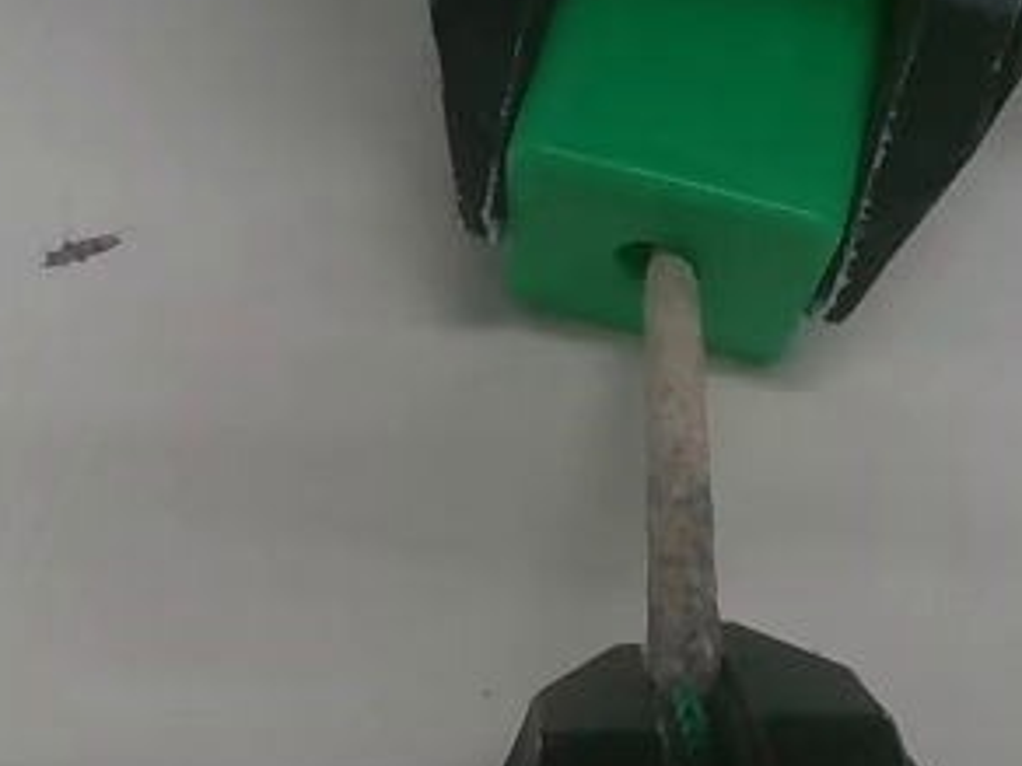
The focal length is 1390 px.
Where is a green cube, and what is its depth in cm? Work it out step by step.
Pixel: (691, 124)
Opposite edges: (533, 85), (859, 166)
Apparent size = sqrt((859 - 533)**2 + (166 - 85)**2) = 336 px
True size ~ 2.7 cm
Depth = focal length * true size / apparent size = 1390 * 2.7 / 336 = 11.2 cm
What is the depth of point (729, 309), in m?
0.12
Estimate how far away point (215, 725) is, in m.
0.12
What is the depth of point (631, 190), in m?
0.11
